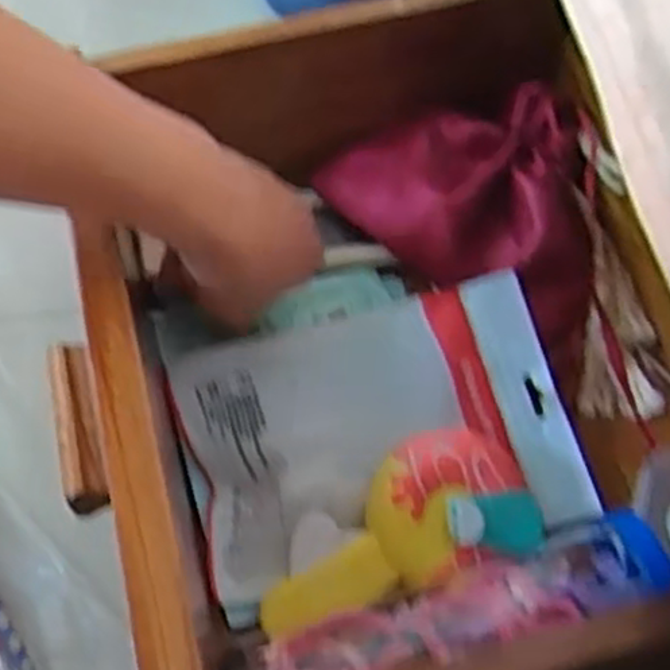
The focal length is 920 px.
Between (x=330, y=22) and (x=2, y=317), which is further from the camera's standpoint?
(x=2, y=317)

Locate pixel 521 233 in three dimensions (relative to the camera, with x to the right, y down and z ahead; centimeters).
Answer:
(9.8, -5.3, 48.8)

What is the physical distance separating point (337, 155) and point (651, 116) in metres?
0.24

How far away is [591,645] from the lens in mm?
288

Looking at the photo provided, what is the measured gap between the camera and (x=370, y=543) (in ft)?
1.32

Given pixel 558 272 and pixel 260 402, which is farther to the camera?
pixel 558 272

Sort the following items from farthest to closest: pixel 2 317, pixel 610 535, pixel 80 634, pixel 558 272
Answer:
pixel 2 317 > pixel 558 272 > pixel 80 634 > pixel 610 535

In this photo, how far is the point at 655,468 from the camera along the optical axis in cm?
44.3

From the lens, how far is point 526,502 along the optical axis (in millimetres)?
410

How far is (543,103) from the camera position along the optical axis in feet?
1.66

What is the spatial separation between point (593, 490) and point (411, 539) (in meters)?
0.09

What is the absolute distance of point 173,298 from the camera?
1.635 ft

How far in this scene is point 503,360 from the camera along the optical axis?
461 millimetres

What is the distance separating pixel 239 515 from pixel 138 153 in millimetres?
181

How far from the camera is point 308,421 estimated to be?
428 millimetres

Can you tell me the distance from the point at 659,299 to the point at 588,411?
74 mm

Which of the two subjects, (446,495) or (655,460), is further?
(655,460)

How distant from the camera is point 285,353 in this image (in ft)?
1.47

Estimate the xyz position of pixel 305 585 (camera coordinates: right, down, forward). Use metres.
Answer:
(-0.013, 0.109, 0.401)

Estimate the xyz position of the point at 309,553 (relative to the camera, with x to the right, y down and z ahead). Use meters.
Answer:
(-0.011, 0.096, 0.407)

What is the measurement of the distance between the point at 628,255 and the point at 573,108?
0.09 m

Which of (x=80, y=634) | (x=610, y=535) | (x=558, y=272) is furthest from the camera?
(x=558, y=272)

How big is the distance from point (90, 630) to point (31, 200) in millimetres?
212
